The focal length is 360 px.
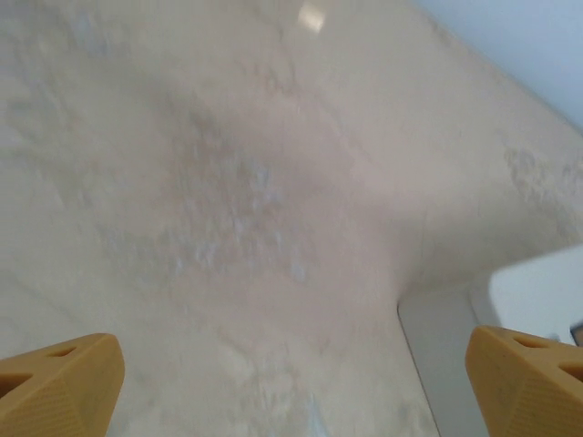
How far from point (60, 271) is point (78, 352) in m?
0.141

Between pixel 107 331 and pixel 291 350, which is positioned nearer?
pixel 107 331

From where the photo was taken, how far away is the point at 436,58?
0.424 m

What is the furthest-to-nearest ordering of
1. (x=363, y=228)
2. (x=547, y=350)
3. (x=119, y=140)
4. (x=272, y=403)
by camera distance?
(x=363, y=228) > (x=119, y=140) > (x=272, y=403) > (x=547, y=350)

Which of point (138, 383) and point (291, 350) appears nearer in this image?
point (138, 383)

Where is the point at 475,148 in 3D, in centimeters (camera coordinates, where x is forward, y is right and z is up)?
(38.6, 20.5, 7.4)

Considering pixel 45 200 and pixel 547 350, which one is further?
pixel 45 200

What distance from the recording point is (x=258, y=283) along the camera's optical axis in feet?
0.777

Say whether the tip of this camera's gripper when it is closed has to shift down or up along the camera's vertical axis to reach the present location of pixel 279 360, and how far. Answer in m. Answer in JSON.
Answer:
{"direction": "down", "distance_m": 0.057}

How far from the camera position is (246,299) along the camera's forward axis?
23.0 centimetres

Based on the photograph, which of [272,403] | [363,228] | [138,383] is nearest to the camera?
[138,383]

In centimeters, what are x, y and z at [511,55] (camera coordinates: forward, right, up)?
(53.1, 33.8, 24.2)

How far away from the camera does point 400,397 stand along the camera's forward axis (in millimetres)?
246

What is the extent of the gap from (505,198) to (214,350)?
1.100ft

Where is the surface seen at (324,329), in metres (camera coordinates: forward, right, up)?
(0.243, 0.025, -0.077)

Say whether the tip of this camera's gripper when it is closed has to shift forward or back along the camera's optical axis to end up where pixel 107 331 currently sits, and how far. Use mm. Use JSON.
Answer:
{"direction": "forward", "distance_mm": 100}

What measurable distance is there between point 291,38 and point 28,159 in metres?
0.244

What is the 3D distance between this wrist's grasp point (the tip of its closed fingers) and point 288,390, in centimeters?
14.6

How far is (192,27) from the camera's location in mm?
295

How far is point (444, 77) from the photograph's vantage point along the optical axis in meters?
0.414

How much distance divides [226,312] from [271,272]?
0.041 m

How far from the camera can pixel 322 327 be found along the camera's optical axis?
24.3 cm

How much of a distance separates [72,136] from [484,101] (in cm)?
43.9

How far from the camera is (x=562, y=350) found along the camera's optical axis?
75 mm

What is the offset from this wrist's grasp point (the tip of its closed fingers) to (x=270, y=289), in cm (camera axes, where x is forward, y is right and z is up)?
(14.5, -1.3, -1.5)

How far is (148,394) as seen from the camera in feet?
0.625

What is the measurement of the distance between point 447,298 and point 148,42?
0.938 feet
